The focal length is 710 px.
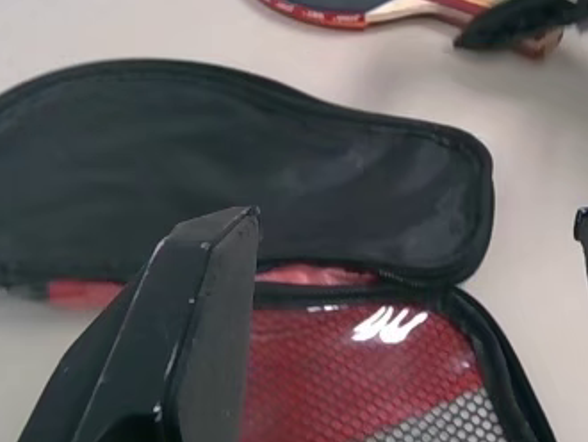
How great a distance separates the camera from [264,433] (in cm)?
24.7

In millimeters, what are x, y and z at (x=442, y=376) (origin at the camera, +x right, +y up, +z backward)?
(55, -57, -257)

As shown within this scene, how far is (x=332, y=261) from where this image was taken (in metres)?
0.289

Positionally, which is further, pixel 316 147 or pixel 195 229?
pixel 316 147

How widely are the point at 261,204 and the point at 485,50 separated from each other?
0.188m

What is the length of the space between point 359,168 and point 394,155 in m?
0.019

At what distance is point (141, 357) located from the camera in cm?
6.7

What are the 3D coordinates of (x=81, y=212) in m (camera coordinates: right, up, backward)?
(-0.096, 0.004, -0.331)

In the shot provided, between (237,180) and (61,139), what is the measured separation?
0.330 ft

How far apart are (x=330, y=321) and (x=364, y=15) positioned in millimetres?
245

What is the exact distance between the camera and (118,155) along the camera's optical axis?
1.191ft

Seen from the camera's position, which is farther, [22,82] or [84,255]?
[22,82]

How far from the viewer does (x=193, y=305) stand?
0.072 metres

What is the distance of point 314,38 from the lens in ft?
1.480

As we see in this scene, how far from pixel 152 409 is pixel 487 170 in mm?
288

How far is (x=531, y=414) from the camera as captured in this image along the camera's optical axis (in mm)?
237

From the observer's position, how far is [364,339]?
10.68 inches

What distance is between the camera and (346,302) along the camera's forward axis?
0.279 m

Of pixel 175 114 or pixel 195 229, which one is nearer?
pixel 195 229

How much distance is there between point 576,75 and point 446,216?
0.493 ft

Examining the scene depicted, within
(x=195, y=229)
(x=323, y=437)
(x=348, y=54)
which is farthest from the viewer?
(x=348, y=54)

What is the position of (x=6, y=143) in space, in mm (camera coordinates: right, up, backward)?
(-147, 40, -374)

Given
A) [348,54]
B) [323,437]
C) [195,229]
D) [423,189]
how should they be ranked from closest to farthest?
[195,229] < [323,437] < [423,189] < [348,54]
